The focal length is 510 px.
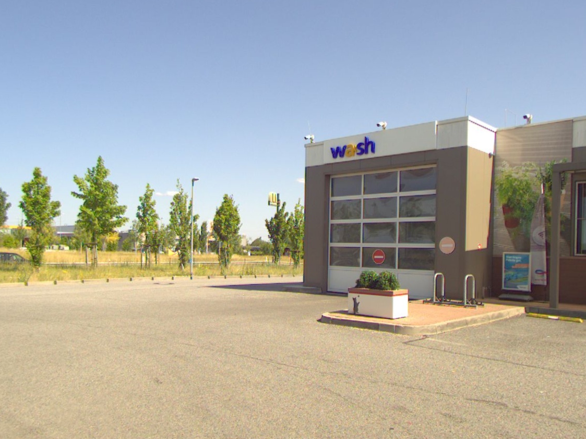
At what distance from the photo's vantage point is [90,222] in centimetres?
2933

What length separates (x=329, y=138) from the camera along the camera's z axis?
1583 centimetres

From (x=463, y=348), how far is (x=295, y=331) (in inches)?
98.3

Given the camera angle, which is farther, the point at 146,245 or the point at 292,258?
the point at 292,258

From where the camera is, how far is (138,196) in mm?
33763

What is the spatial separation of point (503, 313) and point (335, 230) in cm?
758

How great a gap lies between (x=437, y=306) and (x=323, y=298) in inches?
125

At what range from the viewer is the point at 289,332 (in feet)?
26.8

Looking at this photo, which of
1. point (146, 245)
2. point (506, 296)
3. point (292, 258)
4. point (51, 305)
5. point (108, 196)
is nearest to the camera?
point (51, 305)

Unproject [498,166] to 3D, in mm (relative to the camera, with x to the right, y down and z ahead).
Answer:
(5401, -1338, 14388)

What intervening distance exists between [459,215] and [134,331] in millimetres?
8609

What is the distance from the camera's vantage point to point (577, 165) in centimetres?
1185

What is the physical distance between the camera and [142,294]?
44.3 ft

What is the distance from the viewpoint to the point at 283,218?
4687 cm

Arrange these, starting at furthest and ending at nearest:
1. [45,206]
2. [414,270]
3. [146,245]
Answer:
[146,245]
[45,206]
[414,270]

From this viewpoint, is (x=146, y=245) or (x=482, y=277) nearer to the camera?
(x=482, y=277)

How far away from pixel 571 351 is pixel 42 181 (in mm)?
24501

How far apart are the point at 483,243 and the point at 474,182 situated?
1.72m

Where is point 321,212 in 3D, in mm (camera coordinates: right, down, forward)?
(823, -189, 16081)

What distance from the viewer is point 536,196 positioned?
1354 centimetres

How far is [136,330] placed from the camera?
8.26 meters

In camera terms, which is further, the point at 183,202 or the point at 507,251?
the point at 183,202

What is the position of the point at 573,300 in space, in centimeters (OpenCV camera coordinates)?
(642, 182, 1248)
